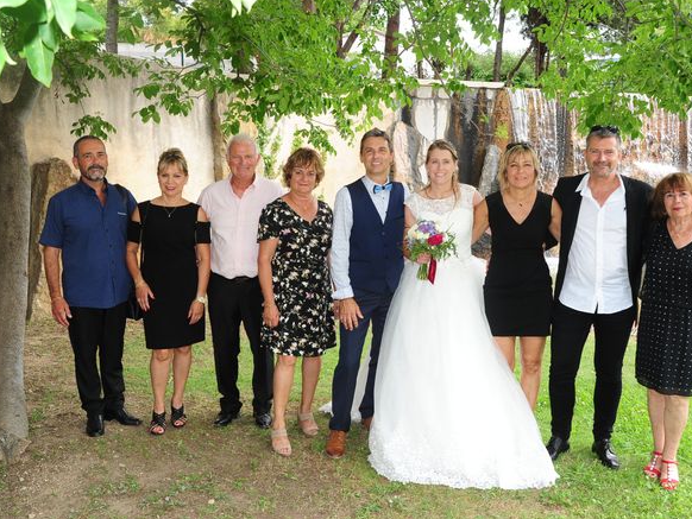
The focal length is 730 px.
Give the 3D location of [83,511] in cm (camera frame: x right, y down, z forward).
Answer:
(-142, 136, 398)

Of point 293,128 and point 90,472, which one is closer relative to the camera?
point 90,472

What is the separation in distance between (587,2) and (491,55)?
28.1 meters

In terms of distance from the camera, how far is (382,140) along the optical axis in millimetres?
4515

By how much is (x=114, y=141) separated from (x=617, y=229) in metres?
7.49

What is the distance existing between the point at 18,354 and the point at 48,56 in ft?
13.5

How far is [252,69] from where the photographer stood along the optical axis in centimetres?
689

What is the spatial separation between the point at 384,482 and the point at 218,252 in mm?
1861

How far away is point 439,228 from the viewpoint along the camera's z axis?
14.8ft

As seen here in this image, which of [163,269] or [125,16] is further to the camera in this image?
[125,16]

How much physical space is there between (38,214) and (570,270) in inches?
253

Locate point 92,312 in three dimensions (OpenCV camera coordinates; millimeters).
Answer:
(-1657, 349, 4777)

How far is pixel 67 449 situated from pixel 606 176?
12.4 feet

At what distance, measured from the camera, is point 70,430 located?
502 cm

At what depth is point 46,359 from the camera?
7308 millimetres

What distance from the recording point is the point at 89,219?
468 cm

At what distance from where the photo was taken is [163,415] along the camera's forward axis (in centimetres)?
504

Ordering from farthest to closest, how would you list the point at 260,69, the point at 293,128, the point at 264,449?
the point at 293,128
the point at 260,69
the point at 264,449

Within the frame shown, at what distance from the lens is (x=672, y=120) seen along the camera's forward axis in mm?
16362

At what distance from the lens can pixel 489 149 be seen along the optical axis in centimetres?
1578

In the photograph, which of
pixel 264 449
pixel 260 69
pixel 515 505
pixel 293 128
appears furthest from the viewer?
pixel 293 128

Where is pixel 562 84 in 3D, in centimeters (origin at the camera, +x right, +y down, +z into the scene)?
(194, -156, 646)

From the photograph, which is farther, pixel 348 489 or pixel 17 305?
pixel 17 305
